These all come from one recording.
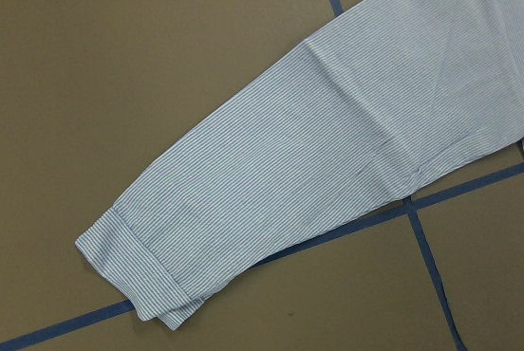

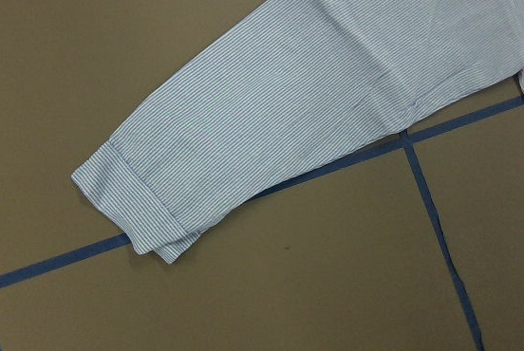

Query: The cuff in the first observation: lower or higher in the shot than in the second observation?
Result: Lower.
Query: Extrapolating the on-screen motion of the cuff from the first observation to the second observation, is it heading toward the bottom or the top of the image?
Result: The top.
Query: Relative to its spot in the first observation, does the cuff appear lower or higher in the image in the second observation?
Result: Higher.
